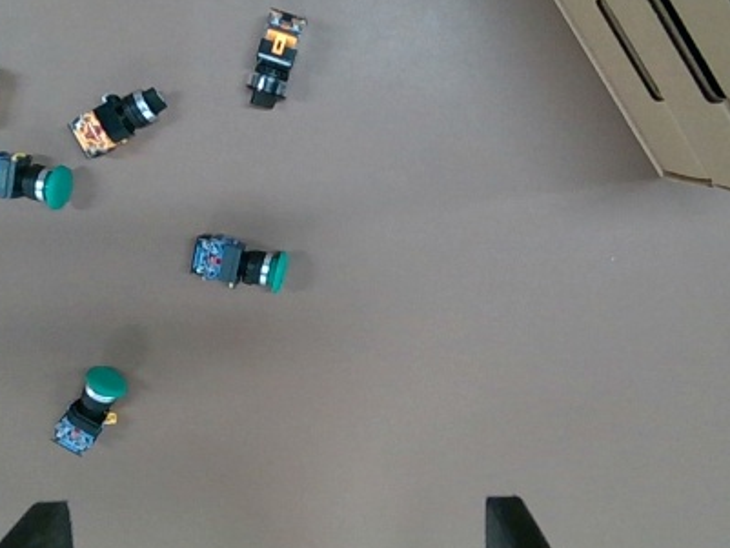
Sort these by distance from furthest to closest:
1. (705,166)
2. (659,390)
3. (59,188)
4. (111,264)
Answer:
(659,390), (111,264), (59,188), (705,166)

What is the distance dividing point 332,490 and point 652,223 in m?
0.383

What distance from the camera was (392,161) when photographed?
607 millimetres

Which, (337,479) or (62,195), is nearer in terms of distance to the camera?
(62,195)

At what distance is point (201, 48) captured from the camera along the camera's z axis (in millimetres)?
577

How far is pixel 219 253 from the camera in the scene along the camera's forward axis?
0.591 metres

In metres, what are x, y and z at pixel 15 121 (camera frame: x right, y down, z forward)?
(-0.301, -0.132, 0.584)

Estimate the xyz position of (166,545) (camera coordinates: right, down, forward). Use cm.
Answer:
(-19.5, 26.6, 68.6)

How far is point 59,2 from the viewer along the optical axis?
0.563 m

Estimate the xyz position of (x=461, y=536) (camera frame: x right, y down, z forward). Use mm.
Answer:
(93, 254, 696)

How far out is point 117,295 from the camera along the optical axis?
0.624 metres

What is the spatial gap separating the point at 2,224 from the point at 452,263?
40.0 cm

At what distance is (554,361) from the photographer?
2.155 ft

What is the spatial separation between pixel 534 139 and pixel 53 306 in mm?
451

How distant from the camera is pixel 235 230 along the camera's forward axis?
0.615 meters

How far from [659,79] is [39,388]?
1.913 feet

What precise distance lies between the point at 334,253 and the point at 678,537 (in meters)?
0.439

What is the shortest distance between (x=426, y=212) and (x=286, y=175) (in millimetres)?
126

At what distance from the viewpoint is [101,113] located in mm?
561

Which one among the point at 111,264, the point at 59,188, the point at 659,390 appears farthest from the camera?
the point at 659,390

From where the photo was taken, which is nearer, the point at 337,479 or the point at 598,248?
the point at 598,248

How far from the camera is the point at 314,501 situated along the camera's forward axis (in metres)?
0.681

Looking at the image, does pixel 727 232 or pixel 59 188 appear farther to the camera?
pixel 727 232
